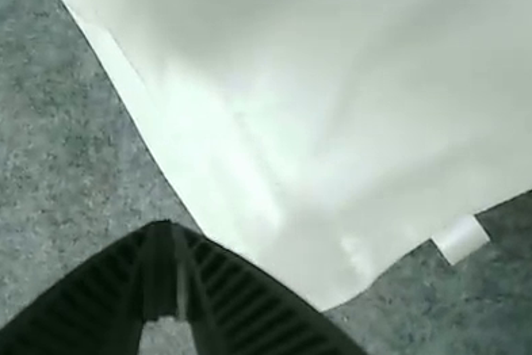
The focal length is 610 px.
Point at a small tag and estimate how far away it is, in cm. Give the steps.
Pixel: (460, 240)
Opposite edges: (442, 252), (481, 225)
Apparent span = sqrt((481 - 442)**2 + (252 - 225)**2) = 47 px
True span ~ 1.5 cm
Distance from the camera = focal length * true span / apparent span = 610 * 1.5 / 47 = 19.5 cm
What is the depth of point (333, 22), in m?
0.172
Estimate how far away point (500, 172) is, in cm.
18.5
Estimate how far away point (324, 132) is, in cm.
18.2
